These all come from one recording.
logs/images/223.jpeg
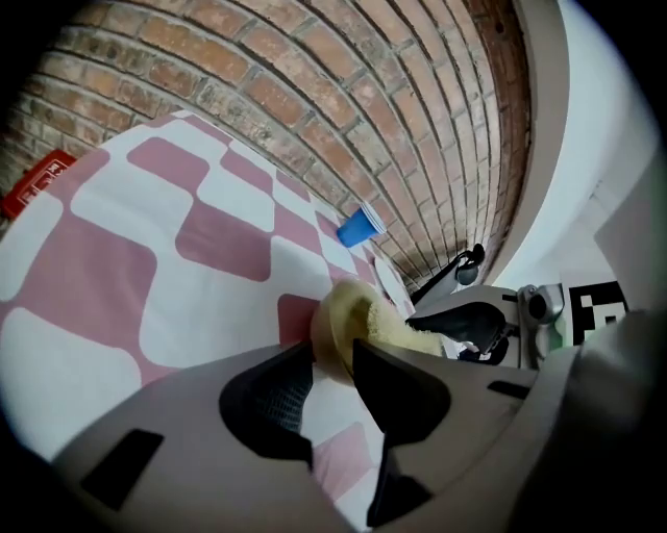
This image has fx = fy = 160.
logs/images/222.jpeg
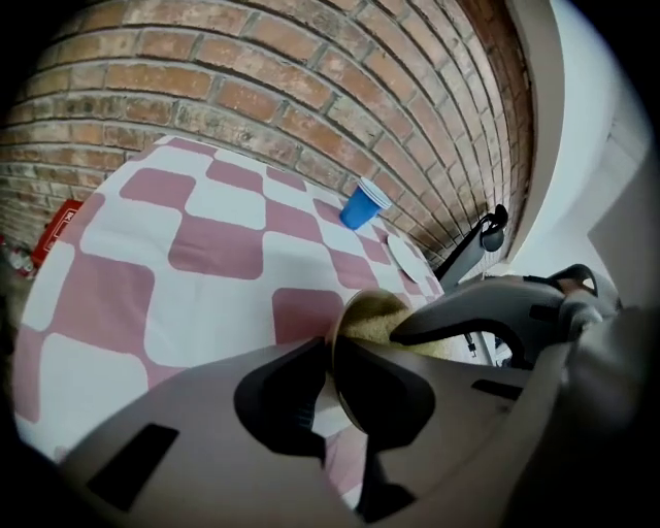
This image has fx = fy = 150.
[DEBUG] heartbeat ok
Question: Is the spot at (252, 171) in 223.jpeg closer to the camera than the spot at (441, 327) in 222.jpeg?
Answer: no

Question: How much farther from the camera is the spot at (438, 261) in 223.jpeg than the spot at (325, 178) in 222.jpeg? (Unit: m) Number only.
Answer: 0.464

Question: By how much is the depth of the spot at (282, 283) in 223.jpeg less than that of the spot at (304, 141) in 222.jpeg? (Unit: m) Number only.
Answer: 0.104

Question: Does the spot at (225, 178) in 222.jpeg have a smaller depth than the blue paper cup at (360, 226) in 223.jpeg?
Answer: yes

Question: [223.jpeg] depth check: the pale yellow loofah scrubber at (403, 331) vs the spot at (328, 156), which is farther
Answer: spot at (328, 156)

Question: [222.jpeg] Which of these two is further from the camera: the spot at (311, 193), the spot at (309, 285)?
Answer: spot at (311, 193)

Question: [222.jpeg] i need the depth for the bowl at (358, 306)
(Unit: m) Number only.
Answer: 0.139

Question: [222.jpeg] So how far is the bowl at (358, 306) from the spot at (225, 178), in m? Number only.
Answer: 0.238

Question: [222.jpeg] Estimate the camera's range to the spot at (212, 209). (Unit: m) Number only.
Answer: 0.145

